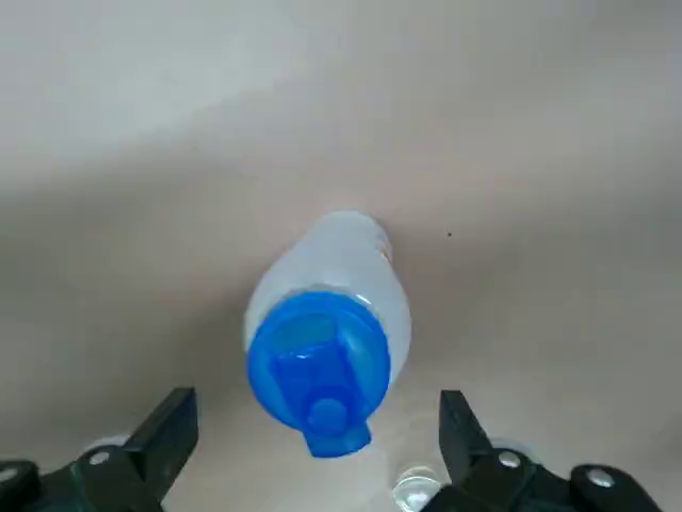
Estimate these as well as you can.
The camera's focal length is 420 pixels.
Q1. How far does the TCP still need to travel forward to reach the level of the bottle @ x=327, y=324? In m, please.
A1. 0.021 metres

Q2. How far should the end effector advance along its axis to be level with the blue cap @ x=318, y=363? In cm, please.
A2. 1.3 centimetres

